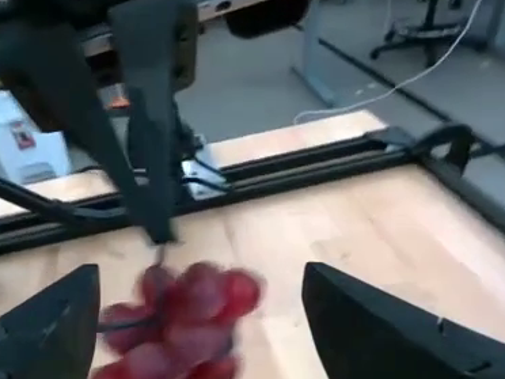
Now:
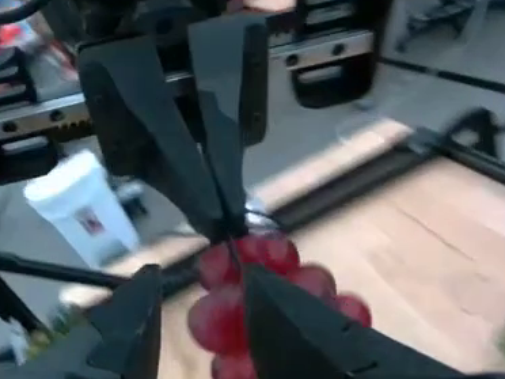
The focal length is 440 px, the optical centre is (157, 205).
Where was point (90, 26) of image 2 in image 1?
moved
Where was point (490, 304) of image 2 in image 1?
hidden
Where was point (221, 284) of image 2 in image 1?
moved
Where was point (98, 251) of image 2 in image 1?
[24, 167]
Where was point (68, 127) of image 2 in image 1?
moved
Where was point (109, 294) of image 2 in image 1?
[21, 211]
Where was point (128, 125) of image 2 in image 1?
moved
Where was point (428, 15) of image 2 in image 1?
[408, 32]
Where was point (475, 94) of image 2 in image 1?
[431, 118]
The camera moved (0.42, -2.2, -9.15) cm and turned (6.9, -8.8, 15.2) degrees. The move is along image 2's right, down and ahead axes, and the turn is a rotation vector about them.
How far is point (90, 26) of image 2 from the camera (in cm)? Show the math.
Match in image 1: it moved, so can't triangulate
Estimated depth: about 18.0 cm
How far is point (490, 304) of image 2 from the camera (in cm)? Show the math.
Match in image 1: hidden, so can't triangulate
Estimated depth: about 46.2 cm
